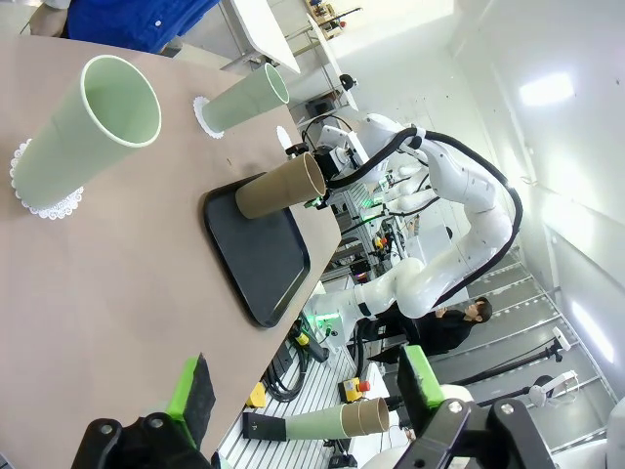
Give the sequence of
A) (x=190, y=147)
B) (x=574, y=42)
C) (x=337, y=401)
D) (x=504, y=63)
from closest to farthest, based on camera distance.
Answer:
(x=190, y=147)
(x=337, y=401)
(x=574, y=42)
(x=504, y=63)

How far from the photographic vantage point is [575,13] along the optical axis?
1759 mm

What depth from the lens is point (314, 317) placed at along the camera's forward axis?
111.0 cm

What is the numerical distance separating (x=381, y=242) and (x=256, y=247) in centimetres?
217.2

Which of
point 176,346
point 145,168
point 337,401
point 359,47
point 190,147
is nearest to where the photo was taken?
point 176,346

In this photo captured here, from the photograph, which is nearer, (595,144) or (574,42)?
(574,42)

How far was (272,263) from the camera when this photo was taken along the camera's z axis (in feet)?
2.346

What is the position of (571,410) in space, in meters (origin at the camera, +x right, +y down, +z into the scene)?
(2.390, 1.575, 2.343)

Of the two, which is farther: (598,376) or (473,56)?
(473,56)

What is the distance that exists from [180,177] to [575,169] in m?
3.664

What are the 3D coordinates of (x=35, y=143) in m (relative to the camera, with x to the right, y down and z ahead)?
(-0.234, -0.081, 0.226)

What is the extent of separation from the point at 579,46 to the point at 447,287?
262.0 cm

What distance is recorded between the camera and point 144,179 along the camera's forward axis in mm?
446

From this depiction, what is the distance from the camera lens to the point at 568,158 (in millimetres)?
2829

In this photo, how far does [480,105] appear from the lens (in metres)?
4.385

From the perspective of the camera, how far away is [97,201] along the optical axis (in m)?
0.359

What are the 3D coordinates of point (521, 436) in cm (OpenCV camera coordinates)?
(5.4, 5.0, 6.9)

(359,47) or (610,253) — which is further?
(359,47)

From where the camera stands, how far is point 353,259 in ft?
9.539

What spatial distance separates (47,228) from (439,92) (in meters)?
4.940

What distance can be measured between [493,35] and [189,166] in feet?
13.561

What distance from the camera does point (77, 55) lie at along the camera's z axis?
366 mm

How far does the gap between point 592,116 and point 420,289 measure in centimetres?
268.2
